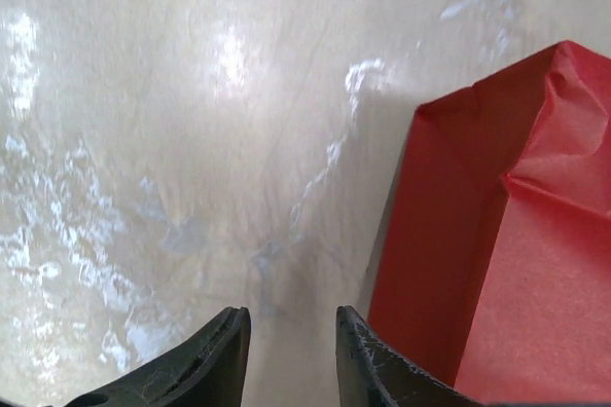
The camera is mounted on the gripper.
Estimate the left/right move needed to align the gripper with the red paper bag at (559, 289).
It comes to 86 mm to the right.

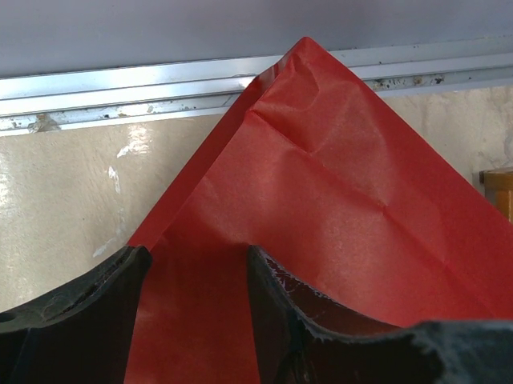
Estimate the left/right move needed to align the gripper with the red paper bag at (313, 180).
It comes to 57 mm to the right.

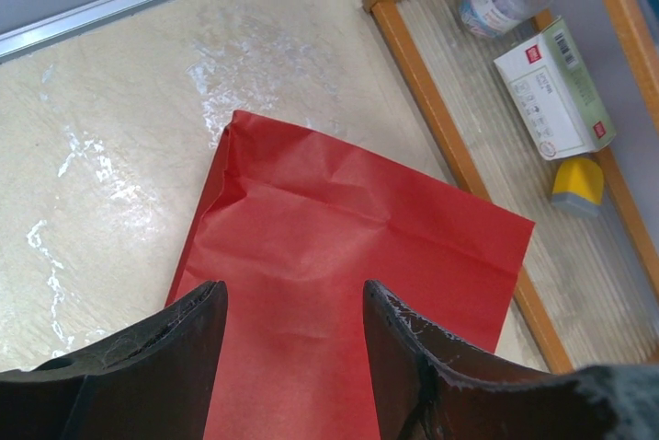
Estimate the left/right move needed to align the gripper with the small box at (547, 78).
It comes to 208 mm to the right.

